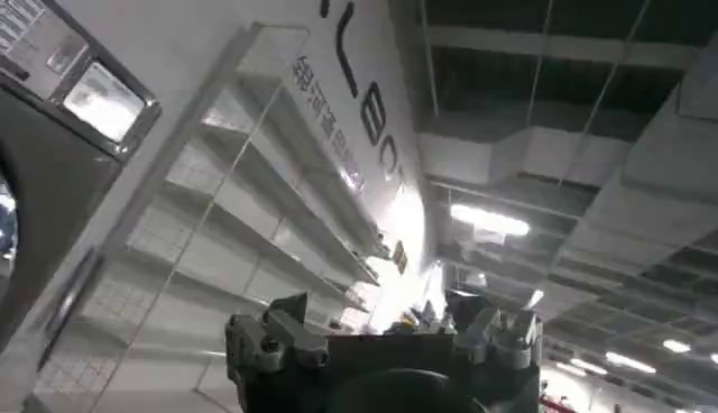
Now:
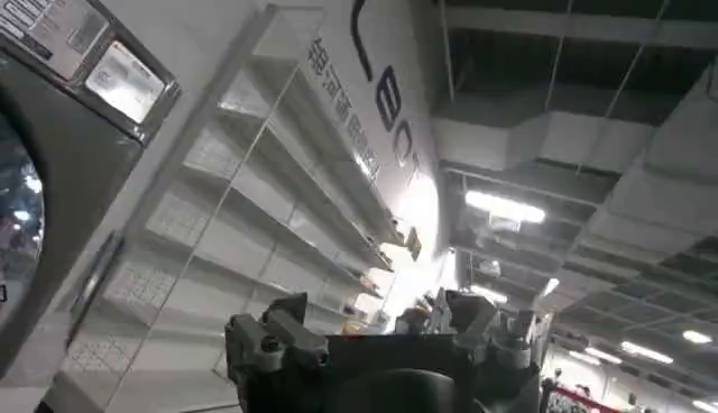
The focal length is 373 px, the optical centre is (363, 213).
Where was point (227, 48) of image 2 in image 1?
[211, 65]
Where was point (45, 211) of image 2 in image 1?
[18, 229]
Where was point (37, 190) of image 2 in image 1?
[10, 208]
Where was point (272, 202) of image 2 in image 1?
[256, 217]
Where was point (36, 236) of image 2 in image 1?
[7, 254]
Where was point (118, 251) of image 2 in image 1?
[96, 269]
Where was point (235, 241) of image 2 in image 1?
[218, 257]
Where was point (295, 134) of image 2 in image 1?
[280, 149]
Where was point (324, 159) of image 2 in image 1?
[309, 174]
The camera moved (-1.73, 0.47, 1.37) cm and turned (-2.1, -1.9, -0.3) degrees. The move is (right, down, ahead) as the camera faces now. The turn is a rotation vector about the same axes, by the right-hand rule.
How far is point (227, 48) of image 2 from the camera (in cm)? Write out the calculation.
Same point in image 1: (211, 65)
Lens distortion: small
With the camera's turn undone = (211, 65) rotated by (2.1, 1.9, 0.3) degrees = (224, 50)
Parallax in x = 224 - 227 = -3 px, too small to triangulate
Depth by eye: about 179.4 cm
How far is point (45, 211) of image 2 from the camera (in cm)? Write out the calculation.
Same point in image 1: (18, 229)
Lens distortion: small
With the camera's turn undone = (18, 229) rotated by (2.1, 1.9, 0.3) degrees = (40, 213)
Parallax in x = 40 - 45 = -5 px, too small to triangulate
Depth by eye: about 53.4 cm
